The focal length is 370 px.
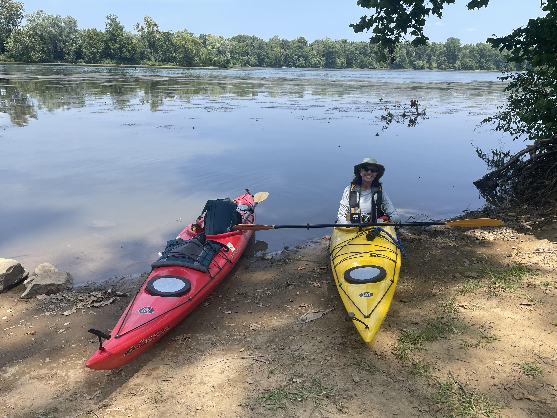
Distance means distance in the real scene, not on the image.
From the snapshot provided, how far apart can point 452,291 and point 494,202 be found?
5.14 meters

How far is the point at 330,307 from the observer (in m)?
4.35

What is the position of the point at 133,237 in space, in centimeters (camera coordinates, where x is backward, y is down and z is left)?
(-643, 49, 249)

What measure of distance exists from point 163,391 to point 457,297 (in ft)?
10.4

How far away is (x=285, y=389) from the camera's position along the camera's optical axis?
120 inches

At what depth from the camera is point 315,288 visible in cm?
490

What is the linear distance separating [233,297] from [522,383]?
10.3 feet

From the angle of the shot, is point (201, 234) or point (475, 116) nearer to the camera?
point (201, 234)

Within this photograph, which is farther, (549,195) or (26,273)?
(549,195)

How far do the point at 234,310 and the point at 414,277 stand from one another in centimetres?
236

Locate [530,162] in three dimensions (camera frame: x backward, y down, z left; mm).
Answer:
(-7621, -937, -5132)

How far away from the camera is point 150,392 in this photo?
312 cm

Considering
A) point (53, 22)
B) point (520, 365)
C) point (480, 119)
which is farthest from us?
point (53, 22)

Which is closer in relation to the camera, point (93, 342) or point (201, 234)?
point (93, 342)

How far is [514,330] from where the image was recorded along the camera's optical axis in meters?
3.43

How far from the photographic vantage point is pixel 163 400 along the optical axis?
9.85 ft

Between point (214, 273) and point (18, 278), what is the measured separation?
260 cm

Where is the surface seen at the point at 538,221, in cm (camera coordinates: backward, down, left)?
(-611, 21, -424)

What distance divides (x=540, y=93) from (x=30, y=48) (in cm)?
8222

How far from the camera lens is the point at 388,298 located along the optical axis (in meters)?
3.79

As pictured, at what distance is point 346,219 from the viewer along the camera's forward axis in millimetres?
5355

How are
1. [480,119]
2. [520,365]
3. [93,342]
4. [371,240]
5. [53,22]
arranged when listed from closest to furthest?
[520,365], [93,342], [371,240], [480,119], [53,22]

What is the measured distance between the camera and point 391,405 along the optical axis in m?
2.79
